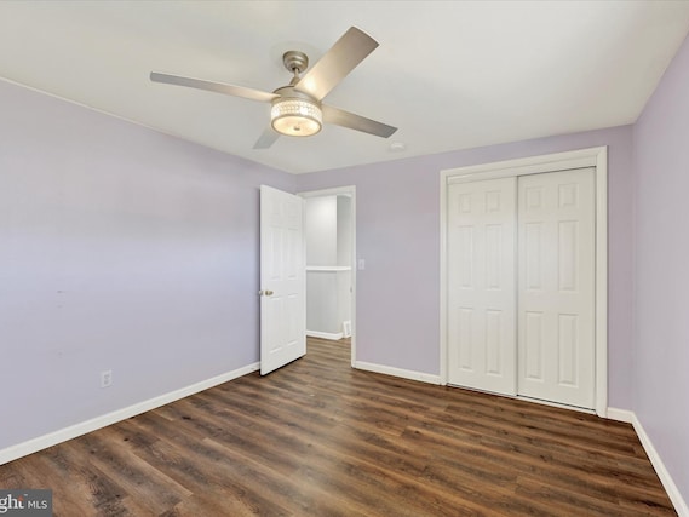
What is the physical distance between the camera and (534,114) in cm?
235

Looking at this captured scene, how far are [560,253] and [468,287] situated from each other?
842 millimetres

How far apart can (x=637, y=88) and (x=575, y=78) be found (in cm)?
47

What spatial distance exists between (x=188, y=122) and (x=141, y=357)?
77.3 inches

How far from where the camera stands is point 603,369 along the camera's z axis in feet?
8.29

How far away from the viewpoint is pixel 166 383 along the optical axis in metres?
2.91

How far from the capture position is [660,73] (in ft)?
5.85

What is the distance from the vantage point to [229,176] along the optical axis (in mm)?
3421

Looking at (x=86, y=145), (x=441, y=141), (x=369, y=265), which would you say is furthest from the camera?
(x=369, y=265)

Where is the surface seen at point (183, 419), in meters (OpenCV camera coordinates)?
(-1.27, 1.28, 2.61)

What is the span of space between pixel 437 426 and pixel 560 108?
2.49 meters

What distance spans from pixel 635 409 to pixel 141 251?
4.05 metres

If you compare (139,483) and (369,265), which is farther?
(369,265)

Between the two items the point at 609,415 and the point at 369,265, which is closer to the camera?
the point at 609,415

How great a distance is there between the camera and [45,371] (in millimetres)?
2236

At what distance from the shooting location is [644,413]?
2122mm

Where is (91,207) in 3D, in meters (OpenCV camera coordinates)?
(-1.86, -0.37, 2.46)

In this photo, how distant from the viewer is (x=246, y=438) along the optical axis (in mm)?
2316

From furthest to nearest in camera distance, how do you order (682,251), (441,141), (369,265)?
(369,265), (441,141), (682,251)

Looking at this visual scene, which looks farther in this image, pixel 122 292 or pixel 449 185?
pixel 449 185

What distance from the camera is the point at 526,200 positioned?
115 inches

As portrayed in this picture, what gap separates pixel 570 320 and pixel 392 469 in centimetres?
199

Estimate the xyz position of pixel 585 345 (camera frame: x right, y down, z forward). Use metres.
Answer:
(2.03, 0.74, 2.65)
